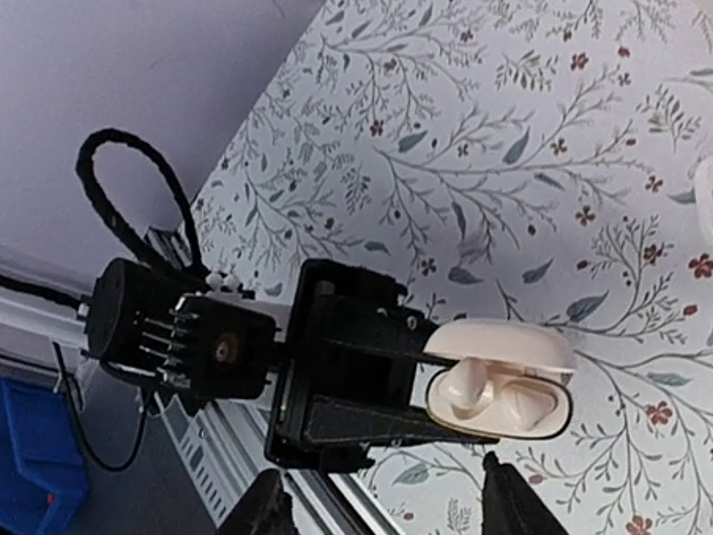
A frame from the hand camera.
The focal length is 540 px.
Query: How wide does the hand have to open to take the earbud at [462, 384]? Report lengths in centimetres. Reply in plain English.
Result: A gripper closing on the earbud at [462, 384] needs an opening of about 1.4 centimetres.
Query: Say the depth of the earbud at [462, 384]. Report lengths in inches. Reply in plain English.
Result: The earbud at [462, 384] has a depth from the camera of 6.6 inches.
